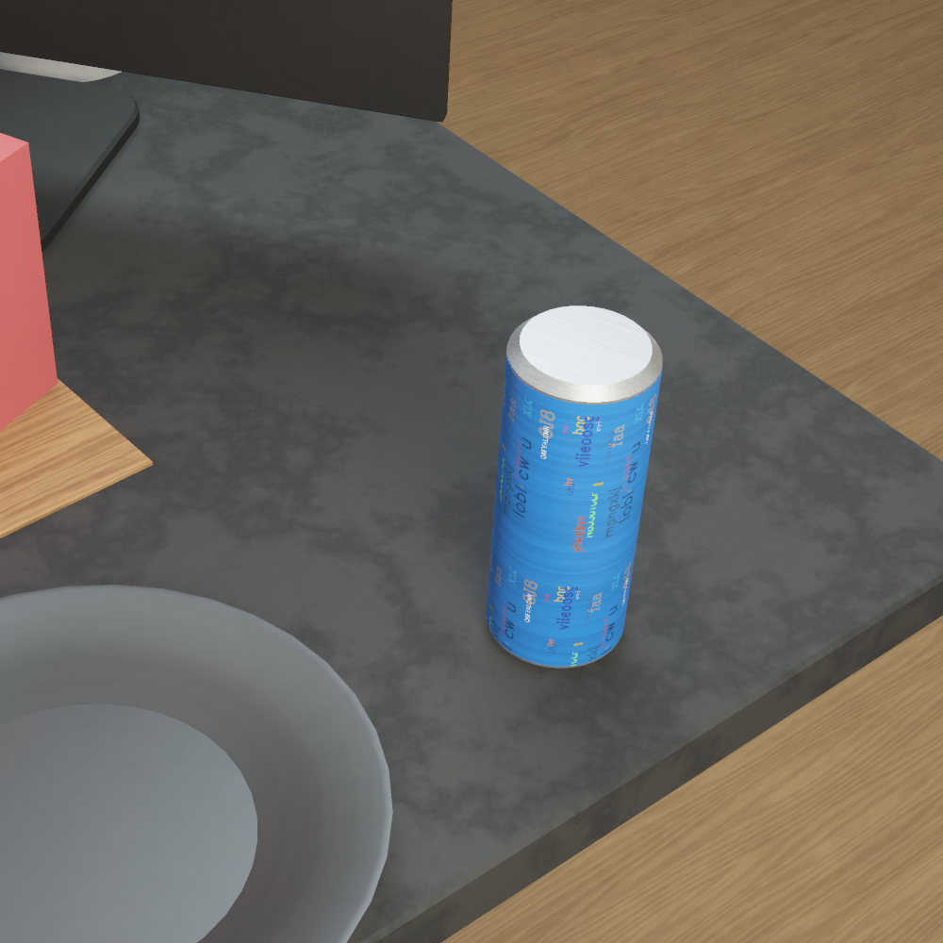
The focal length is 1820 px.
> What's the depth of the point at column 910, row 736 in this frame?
161.1 cm
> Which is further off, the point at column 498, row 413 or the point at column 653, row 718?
the point at column 498, row 413
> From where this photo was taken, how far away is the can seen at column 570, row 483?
62.0 cm
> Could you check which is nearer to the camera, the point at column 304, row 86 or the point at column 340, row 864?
the point at column 340, row 864
